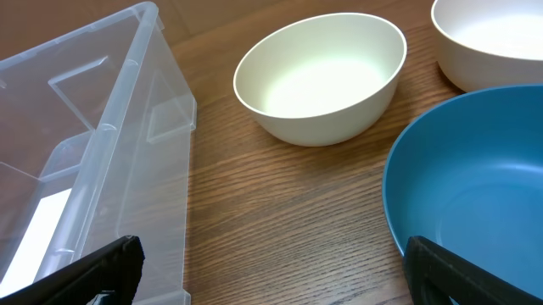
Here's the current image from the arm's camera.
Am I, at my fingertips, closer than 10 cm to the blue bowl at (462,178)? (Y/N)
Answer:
N
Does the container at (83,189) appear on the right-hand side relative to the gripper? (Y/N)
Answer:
N
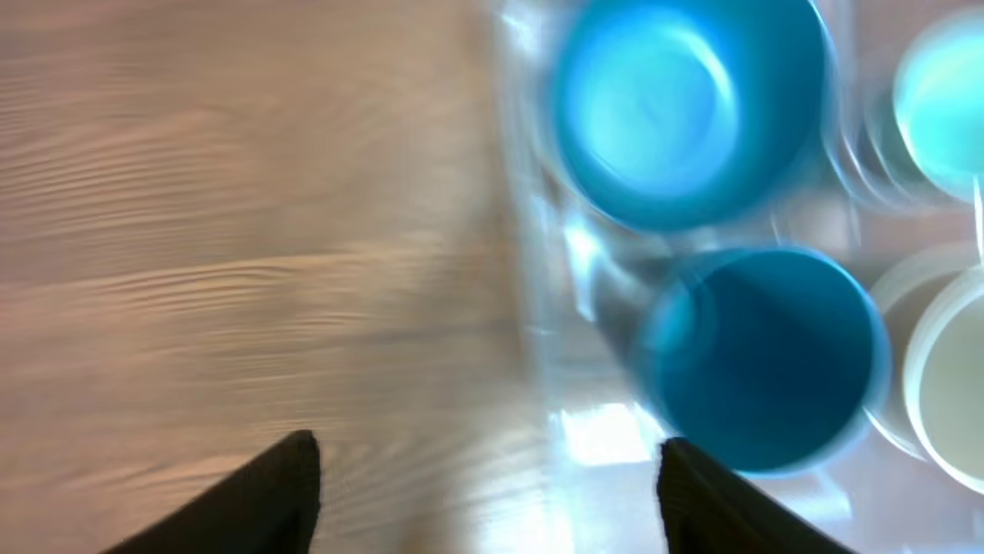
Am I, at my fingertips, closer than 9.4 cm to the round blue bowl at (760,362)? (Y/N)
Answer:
N
